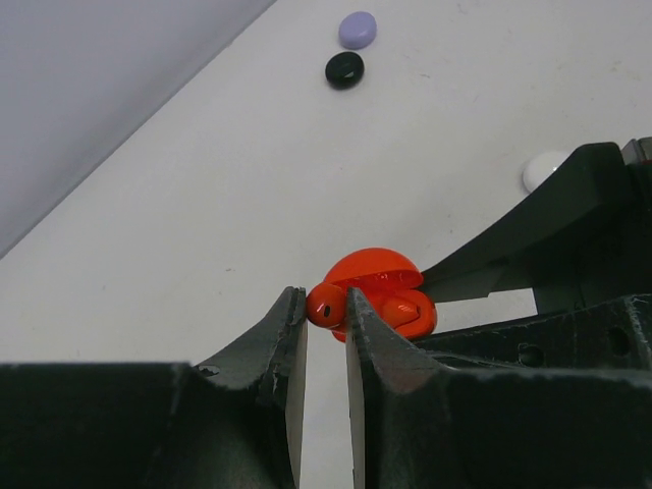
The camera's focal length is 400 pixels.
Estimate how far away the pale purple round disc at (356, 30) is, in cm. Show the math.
Actual span ≈ 4.7 cm
Opposite edges: (339, 30), (376, 30)
Span in pixels = 376 - 339 = 37 px
Depth = focal length · actual span / span in pixels = 400 · 4.7 / 37 = 50.8 cm
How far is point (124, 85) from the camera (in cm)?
54.7
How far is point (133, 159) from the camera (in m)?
0.56
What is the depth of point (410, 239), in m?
0.40
